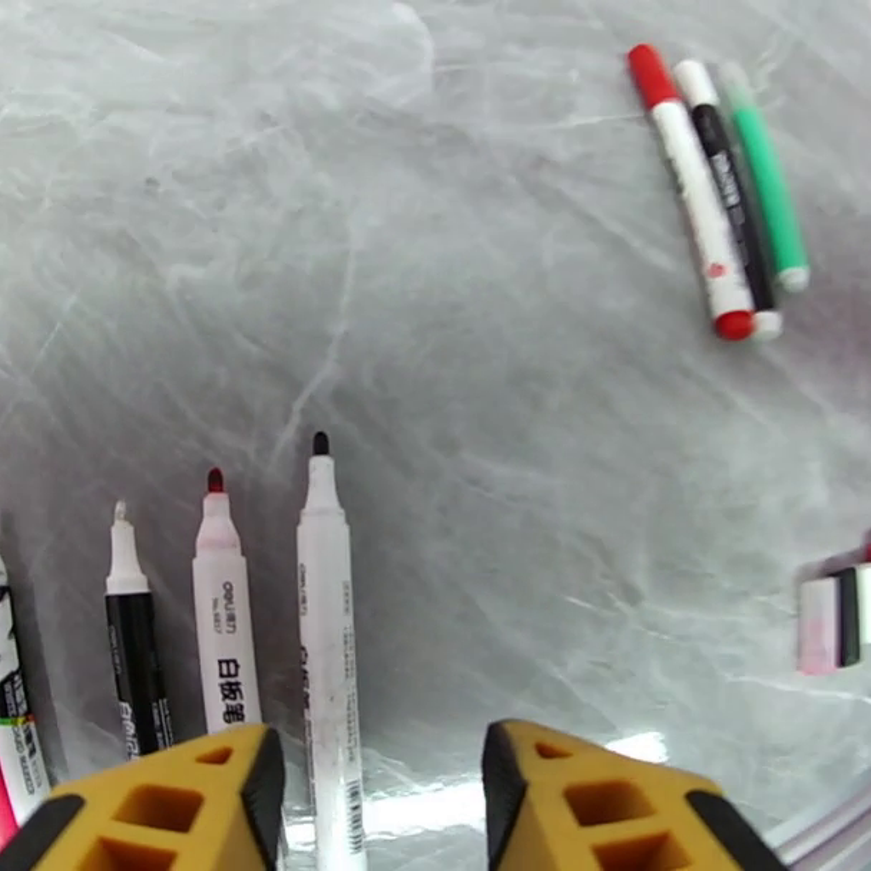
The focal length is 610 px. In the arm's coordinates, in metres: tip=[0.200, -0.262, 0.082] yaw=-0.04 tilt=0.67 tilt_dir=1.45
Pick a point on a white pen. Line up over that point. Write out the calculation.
White pen: at (328, 618)
Going straight down, the gripper lands at: (375, 670)
Gap right in the image ≈ -0.013 m
Gap up in the image ≈ 0.017 m
Image right, in the arm's axes = (cos(yaw), sin(yaw)) = (cos(-0.04), sin(-0.04)) = (0.999, -0.040)
Image up, in the arm's axes = (-sin(yaw), cos(yaw)) = (0.040, 0.999)
Move = gap right × image right + gap up × image up = -0.013 × (0.999, -0.040) + 0.017 × (0.040, 0.999) = (-0.012, 0.018) m
Target = tip + move = (0.200, -0.262) + (-0.012, 0.018) = (0.188, -0.244) m
Length of the move = √((-0.012)² + 0.018²) = 0.022 m
Lined up already (within 0.02 m)? 0.022 ≥ 0.02, so no
